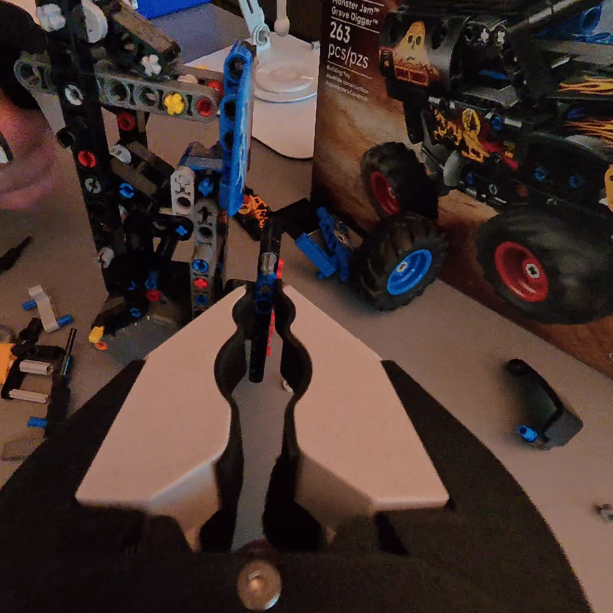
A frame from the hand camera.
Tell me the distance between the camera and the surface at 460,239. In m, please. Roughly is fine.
0.23
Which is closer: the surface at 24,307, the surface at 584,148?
surface at 584,148
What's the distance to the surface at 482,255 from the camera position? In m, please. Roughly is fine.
0.23
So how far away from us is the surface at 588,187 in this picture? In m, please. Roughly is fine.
0.17
